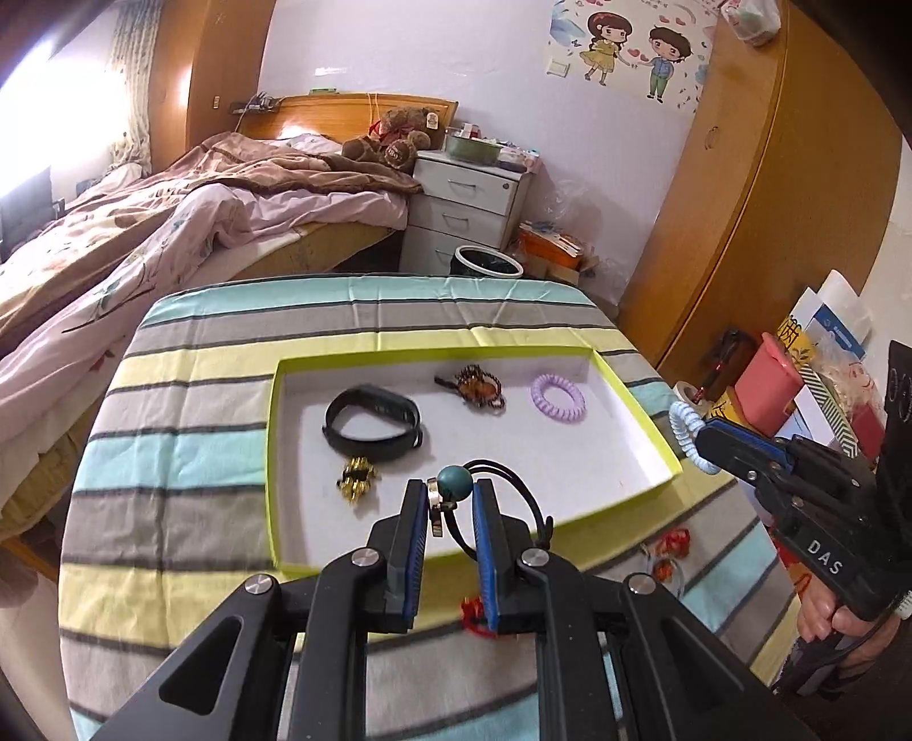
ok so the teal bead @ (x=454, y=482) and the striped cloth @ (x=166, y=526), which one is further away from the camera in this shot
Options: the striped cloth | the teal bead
the striped cloth

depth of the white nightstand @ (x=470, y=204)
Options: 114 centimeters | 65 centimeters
114 centimeters

